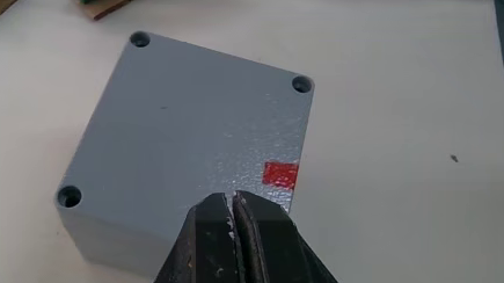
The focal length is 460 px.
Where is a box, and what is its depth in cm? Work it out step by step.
Pixel: (188, 150)
Endpoints: (82, 136), (292, 194)
Apparent span = √((292 - 82)² + (194 - 136)²) = 218 px
True span ≈ 6.9 cm
Distance from the camera = focal length · true span / apparent span = 460 · 6.9 / 218 = 14.6 cm
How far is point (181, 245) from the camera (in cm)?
7.5
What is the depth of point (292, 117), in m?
0.157
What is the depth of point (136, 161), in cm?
14.6
